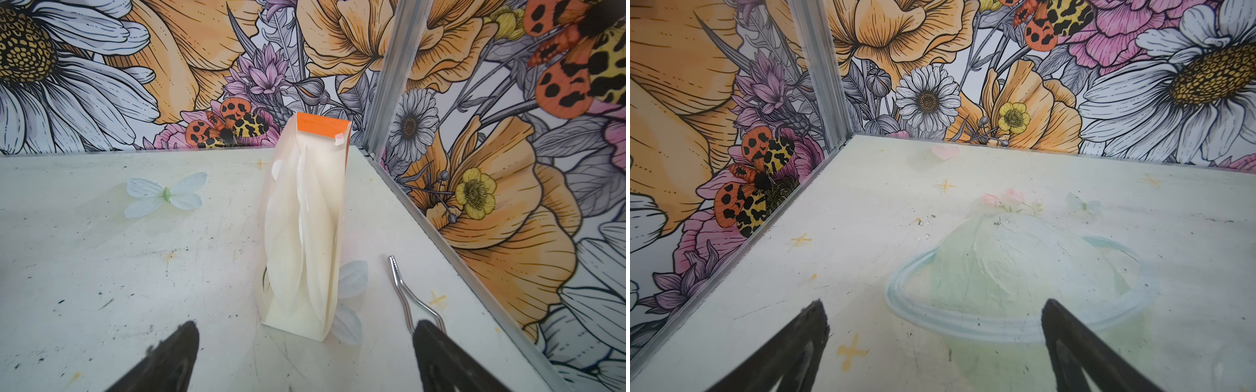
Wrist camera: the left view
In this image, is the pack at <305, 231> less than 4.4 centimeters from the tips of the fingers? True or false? False.
